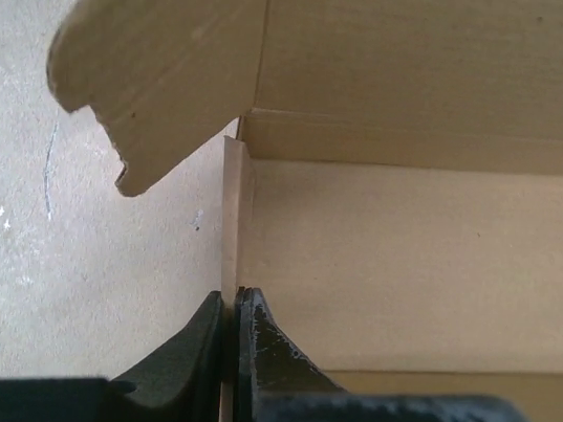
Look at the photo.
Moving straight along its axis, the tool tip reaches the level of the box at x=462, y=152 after 4 cm.
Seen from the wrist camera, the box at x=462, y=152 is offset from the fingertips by 8 cm right.
